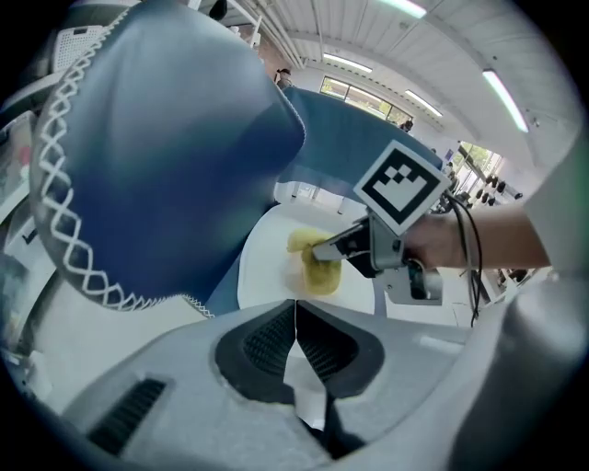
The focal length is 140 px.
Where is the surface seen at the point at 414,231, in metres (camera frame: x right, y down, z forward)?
(0.112, -0.003, 0.107)

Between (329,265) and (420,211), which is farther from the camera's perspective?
(329,265)

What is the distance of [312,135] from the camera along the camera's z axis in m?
0.404

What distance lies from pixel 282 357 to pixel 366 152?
539 millimetres

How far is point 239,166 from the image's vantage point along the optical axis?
20.6 cm

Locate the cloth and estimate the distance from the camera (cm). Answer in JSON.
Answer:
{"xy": [317, 273], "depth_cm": 21.9}

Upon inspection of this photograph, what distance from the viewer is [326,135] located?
0.393m

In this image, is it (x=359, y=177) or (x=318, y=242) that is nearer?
(x=318, y=242)

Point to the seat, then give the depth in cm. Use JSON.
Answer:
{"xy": [267, 276], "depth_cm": 25.1}

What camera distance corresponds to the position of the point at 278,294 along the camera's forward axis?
233 mm

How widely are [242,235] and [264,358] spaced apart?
250 millimetres

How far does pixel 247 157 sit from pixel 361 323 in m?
0.265

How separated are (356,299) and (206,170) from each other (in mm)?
342

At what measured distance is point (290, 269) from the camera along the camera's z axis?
0.903 feet

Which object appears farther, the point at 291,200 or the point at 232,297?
the point at 291,200

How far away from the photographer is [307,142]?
42.3cm

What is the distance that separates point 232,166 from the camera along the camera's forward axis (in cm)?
18.7

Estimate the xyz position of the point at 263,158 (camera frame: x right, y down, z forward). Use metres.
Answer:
(-0.067, -0.161, 0.271)

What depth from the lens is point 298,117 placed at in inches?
11.68
